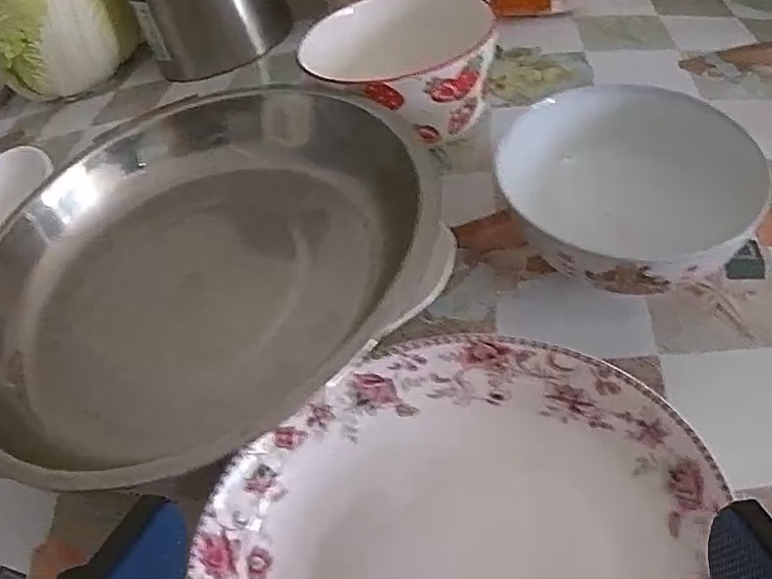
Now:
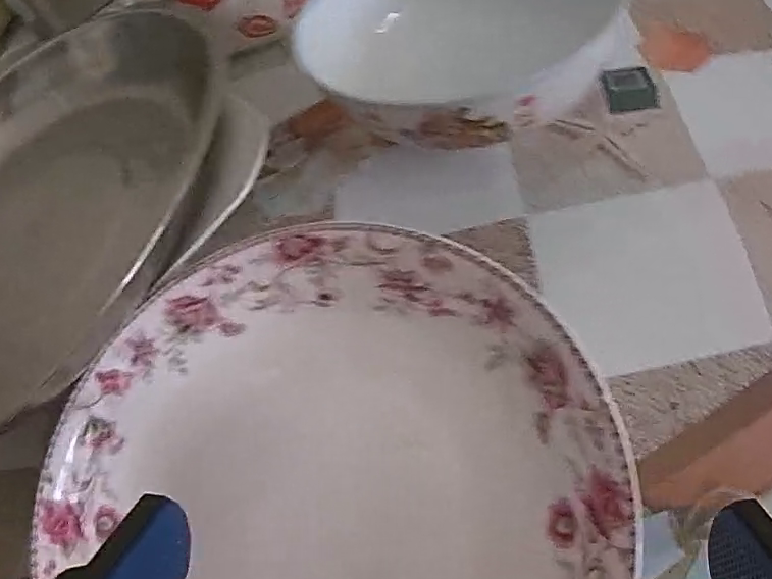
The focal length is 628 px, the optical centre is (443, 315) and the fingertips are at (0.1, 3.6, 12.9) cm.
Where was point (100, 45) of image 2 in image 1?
[293, 118]
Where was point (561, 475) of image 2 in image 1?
[686, 562]
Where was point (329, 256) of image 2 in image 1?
[510, 364]
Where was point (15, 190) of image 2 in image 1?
[167, 224]
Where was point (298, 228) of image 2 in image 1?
[485, 336]
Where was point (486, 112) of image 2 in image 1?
[661, 272]
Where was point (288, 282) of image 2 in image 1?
[466, 379]
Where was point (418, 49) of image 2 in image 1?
[584, 196]
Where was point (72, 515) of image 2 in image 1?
[228, 550]
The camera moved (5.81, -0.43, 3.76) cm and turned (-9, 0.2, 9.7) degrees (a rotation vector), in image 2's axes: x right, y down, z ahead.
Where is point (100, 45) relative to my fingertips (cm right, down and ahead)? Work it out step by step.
Match in image 1: (293, 118)
Lens distortion: too large to triangulate
Depth by eye ~ 24.6 cm
Right of the camera ~ -16.3 cm
Down from the camera ~ -12.9 cm
From the fingertips = (right, down, depth) - fingertips = (-16.3, -12.9, 24.6) - (0.1, 3.6, 12.9) = (-16.4, -16.5, 11.7) cm
Would closing now pinch that exact spot? no
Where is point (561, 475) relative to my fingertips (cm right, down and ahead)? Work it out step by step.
Match in image 1: (686, 562)
Lens distortion: too large to triangulate
Depth by eye ~ 15.3 cm
Right of the camera ~ 3.0 cm
Down from the camera ~ 4.0 cm
From the fingertips = (right, down, depth) - fingertips = (3.0, 4.0, 15.3) - (0.1, 3.6, 12.9) = (2.9, 0.4, 2.4) cm
Would closing now pinch that exact spot? no
